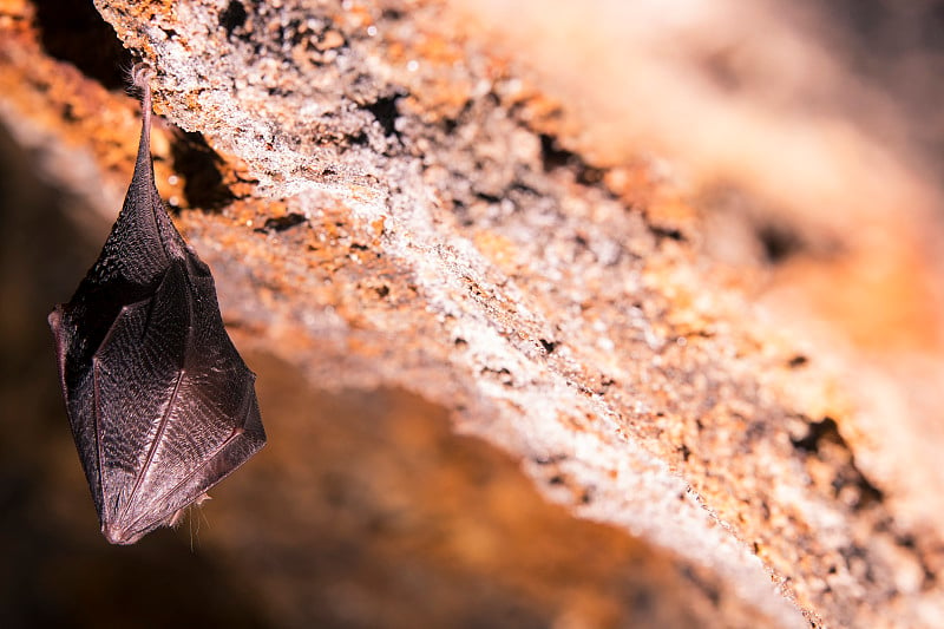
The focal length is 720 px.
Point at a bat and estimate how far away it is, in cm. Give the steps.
Pixel: (151, 368)
Edge pixels: (133, 71), (162, 524)
Size in pixels = √((162 - 133)² + (524 - 71)²) = 454 px
Actual size ≈ 6.7 cm
Depth = focal length · actual size / size in pixels = 720 · 6.7 / 454 = 10.6 cm
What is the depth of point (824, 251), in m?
0.063
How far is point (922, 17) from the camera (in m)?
0.055
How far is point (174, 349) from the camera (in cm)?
10.4
